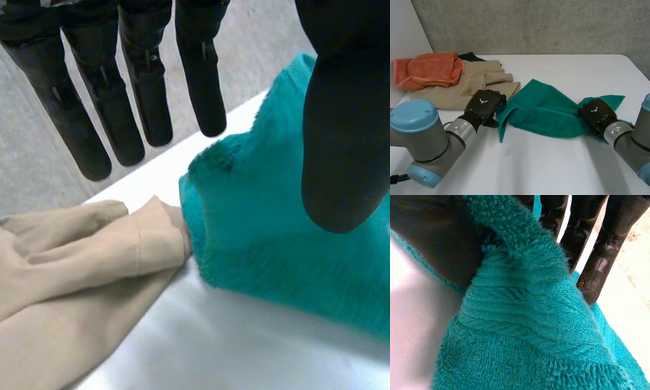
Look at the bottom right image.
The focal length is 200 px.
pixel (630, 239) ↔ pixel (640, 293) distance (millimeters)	162
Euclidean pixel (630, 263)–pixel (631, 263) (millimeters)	3
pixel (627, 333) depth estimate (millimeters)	356
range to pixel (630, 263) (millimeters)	600
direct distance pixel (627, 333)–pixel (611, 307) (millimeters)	54
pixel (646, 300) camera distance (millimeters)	589
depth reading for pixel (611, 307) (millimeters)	369
